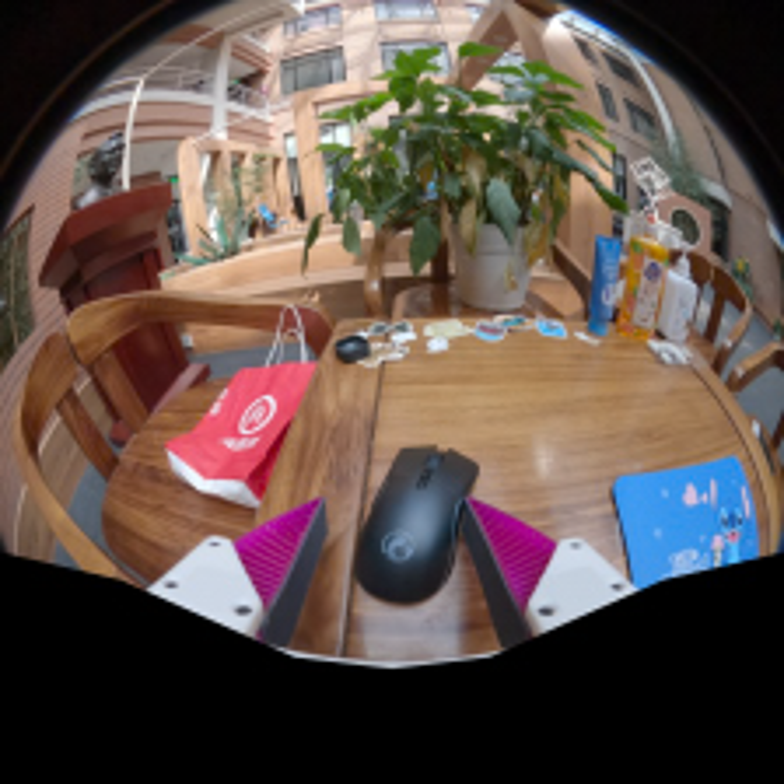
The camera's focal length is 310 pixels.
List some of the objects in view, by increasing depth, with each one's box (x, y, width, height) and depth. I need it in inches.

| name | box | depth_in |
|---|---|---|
| blue bottle | [588, 234, 32, 102] | 12.7 |
| sticker | [427, 336, 21, 18] | 15.6 |
| sticker | [476, 322, 32, 21] | 16.4 |
| sticker | [536, 318, 31, 22] | 16.5 |
| red paper bag | [164, 329, 151, 179] | 16.9 |
| sticker | [424, 318, 48, 22] | 17.0 |
| sticker | [494, 315, 38, 17] | 17.0 |
| wooden chair | [364, 231, 228, 91] | 39.7 |

